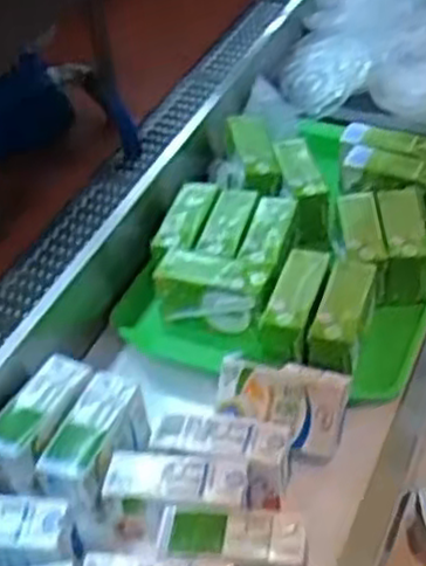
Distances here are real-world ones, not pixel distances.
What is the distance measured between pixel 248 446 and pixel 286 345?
120 millimetres

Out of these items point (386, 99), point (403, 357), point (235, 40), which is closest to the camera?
point (403, 357)

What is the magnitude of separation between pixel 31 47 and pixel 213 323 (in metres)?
1.565

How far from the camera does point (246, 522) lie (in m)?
0.623

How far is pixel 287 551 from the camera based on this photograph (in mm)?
603

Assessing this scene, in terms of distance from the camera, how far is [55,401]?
723 mm

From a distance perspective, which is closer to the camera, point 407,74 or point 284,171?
point 284,171

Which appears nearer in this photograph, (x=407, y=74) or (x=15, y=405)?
(x=15, y=405)

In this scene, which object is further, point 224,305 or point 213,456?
point 224,305

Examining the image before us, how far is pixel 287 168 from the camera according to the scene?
0.934 meters

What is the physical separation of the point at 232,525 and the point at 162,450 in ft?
0.290

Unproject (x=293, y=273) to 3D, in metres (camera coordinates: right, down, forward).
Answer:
(0.073, -0.009, 0.798)

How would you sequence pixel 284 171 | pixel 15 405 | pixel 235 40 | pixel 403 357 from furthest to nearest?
pixel 235 40 → pixel 284 171 → pixel 403 357 → pixel 15 405

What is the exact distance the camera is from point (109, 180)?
7.397 ft

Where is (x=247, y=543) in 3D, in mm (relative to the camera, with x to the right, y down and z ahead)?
(24, 186, 608)

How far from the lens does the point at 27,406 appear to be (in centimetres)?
72.0

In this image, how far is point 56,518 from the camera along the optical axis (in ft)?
2.090

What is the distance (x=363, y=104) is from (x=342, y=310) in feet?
1.288

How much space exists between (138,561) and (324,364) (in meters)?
0.243

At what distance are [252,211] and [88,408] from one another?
0.935 ft

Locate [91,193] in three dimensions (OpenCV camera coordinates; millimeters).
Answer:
(-295, -217, 2207)

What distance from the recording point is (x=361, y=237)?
82.5 centimetres

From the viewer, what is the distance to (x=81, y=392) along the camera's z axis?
735 millimetres
